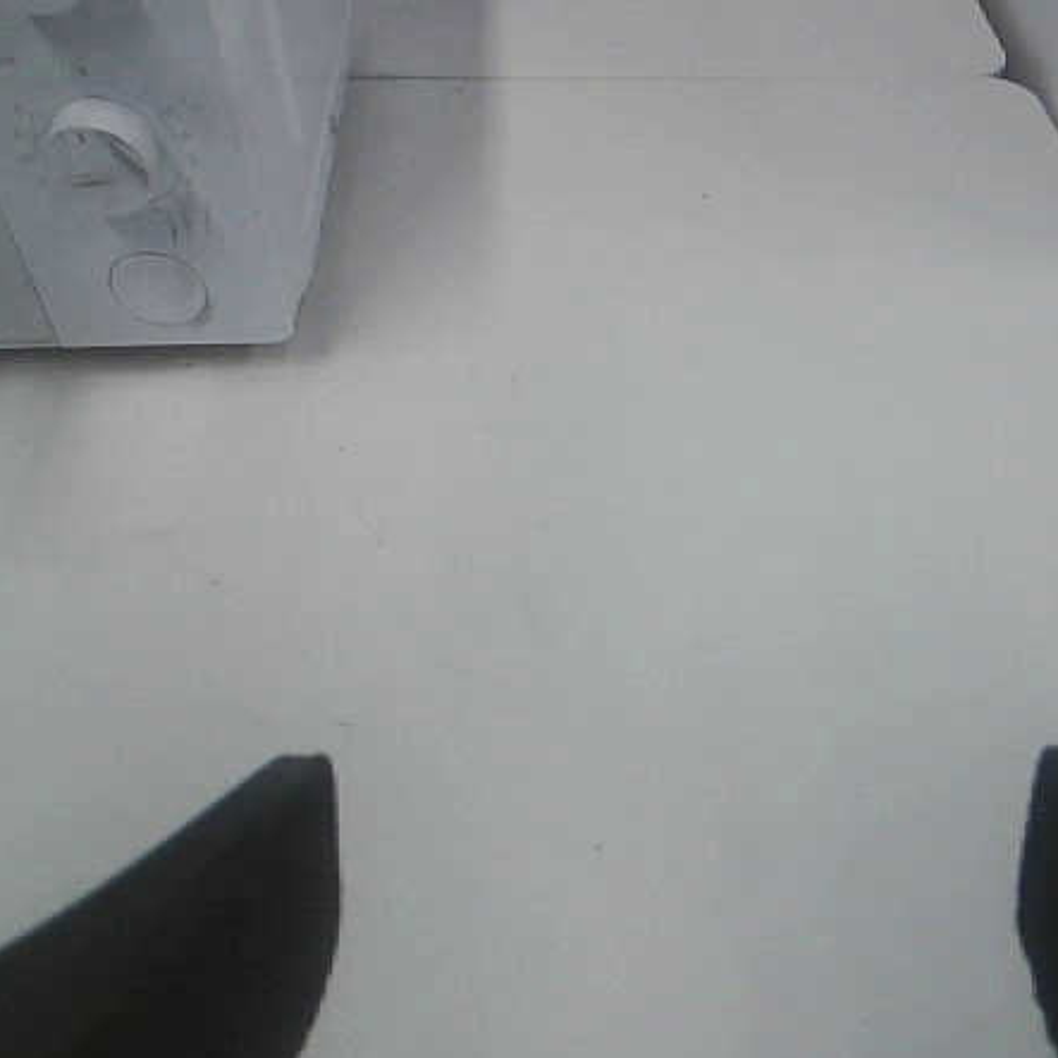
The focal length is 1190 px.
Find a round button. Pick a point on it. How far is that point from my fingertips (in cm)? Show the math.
Where the fingertips would meet: at (684, 837), depth ≈ 12.0 cm
Round button: at (154, 287), depth ≈ 47.3 cm
Forward = object depth − fingertip depth = 47.3 − 12.0 = 35.3 cm
Right of the fingertips ≈ -20.8 cm
Down from the fingertips ≈ -12.5 cm
Total distance = √(forward² + right² + down²) = √(35.3² + (-20.8)² + (-12.5)²) = 42.8 cm
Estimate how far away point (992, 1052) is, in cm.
34.3
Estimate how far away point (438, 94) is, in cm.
66.8
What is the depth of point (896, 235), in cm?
60.6
